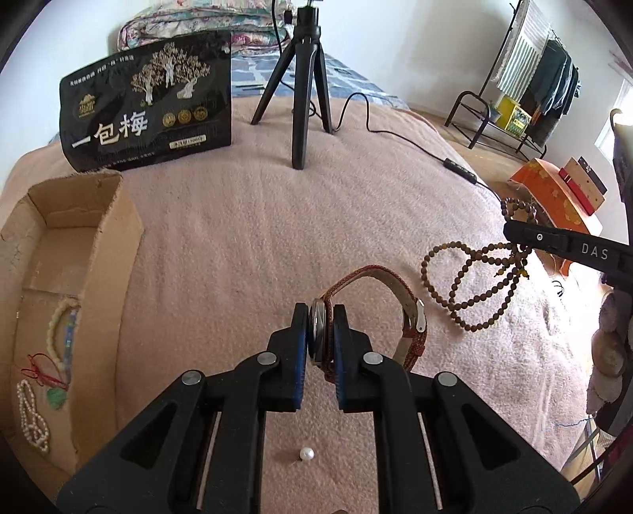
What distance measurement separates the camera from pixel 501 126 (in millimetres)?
1377

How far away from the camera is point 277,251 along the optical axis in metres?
0.198

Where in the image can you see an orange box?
(554, 202)

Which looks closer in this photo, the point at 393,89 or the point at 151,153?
the point at 151,153

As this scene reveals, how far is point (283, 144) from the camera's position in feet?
0.995

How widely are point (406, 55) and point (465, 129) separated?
828 mm

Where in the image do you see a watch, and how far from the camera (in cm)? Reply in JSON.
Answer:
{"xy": [412, 316], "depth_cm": 10.6}

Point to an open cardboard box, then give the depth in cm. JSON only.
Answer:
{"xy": [119, 245], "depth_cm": 13.2}

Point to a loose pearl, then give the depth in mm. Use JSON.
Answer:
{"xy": [307, 453], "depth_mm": 109}

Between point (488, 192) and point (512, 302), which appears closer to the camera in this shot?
point (512, 302)

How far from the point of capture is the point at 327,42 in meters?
1.085

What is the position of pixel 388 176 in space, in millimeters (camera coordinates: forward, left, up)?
(300, -93, 95)

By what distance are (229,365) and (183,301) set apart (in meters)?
0.058

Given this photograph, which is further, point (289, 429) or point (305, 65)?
point (305, 65)

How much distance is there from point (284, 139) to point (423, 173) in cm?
20.6

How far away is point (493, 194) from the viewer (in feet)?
1.186

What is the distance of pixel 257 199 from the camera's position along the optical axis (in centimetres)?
22.9

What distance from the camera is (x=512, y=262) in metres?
0.157

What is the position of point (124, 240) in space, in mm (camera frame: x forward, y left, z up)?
(140, 145, 7)

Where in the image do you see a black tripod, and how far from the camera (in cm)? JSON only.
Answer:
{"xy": [301, 99], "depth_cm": 23.9}

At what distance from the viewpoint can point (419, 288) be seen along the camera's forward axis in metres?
0.203

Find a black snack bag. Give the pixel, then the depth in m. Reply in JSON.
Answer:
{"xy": [146, 107], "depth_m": 0.193}

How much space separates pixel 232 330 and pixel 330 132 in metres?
0.315
